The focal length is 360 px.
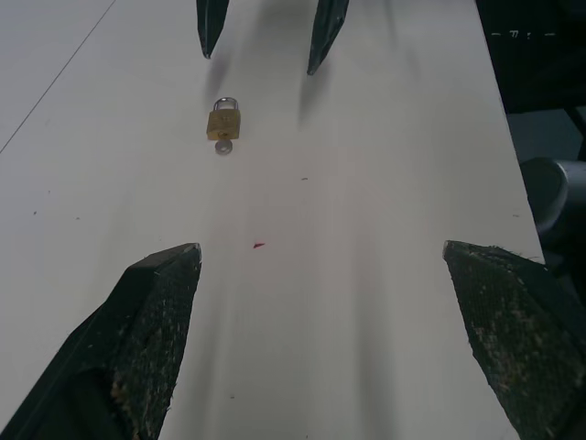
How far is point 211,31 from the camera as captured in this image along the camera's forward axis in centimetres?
23.2

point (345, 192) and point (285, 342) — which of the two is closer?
point (285, 342)

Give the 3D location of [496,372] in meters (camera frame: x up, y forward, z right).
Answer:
(-0.033, 0.078, 0.045)

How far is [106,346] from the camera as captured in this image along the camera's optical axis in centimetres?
5.9

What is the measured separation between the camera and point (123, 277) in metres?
0.073

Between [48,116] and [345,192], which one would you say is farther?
[48,116]

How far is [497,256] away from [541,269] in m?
0.011

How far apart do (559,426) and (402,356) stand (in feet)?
0.392

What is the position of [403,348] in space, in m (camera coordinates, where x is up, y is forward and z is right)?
(-0.063, 0.178, 0.055)

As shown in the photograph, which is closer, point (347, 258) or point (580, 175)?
point (347, 258)

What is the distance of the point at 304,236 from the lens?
0.708ft

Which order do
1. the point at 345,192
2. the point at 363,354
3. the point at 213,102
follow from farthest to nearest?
the point at 213,102 → the point at 345,192 → the point at 363,354

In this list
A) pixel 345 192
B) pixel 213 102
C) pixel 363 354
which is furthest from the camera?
pixel 213 102

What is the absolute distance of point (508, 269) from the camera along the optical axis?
73 millimetres

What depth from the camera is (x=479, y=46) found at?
295 millimetres

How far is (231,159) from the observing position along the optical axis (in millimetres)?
253

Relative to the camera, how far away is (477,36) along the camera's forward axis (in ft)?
0.990

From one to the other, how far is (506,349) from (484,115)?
23.0 cm

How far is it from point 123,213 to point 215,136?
3.28 inches

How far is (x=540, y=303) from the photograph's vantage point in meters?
0.064

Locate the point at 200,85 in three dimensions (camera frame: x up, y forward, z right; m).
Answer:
(0.113, 0.298, -0.077)

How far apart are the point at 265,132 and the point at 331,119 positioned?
5.0 centimetres

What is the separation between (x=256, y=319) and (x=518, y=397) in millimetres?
136
